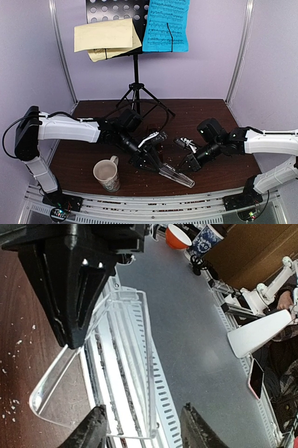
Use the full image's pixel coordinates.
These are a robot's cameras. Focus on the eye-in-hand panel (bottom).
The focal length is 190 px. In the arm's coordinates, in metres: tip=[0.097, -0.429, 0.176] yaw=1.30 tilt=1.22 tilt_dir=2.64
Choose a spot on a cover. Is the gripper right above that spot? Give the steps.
Cover: at (125, 362)
Where the gripper would land: (74, 432)
Offset right in the image ~ 0.065 m
Offset up in the image ~ 0.124 m
Image right, in the arm's axes = (cos(yaw), sin(yaw)) = (cos(1.30), sin(1.30)) = (0.267, 0.964)
Image up, in the arm's axes = (-sin(yaw), cos(yaw)) = (-0.964, 0.267)
Move = offset right * image right + offset up * image up = 0.065 * (0.267, 0.964) + 0.124 * (-0.964, 0.267) = (-0.102, 0.096) m
Target = tip + move = (0.097, -0.429) + (-0.102, 0.096) = (-0.005, -0.333) m
Distance to move = sqrt((-0.102)**2 + 0.096**2) = 0.140 m
Lined up (within 0.02 m)? 0.140 >= 0.02, so no
